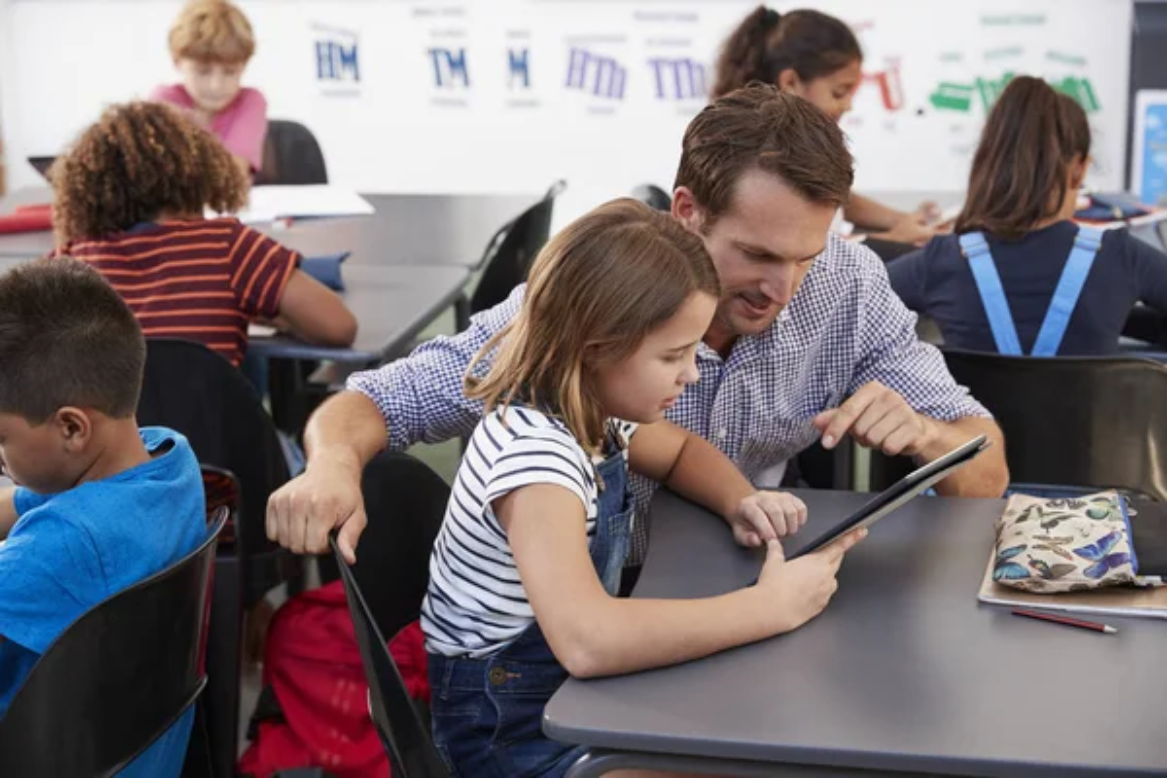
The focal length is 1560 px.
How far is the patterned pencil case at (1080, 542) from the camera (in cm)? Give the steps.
Endpoints: (996, 582), (1166, 578)
Real size ≈ 18.1 cm
Size in pixels = √((1166 − 996)² + (582 − 578)²) = 170 px
Depth = focal length × real size / size in pixels = 1560 × 18.1 / 170 = 166.1 cm
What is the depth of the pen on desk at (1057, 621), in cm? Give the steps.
Endpoints: (1011, 609), (1117, 631)
Real size ≈ 10.8 cm
Size in pixels = √((1117 − 1011)² + (631 − 609)²) = 108 px
Depth = focal length × real size / size in pixels = 1560 × 10.8 / 108 = 156.0 cm
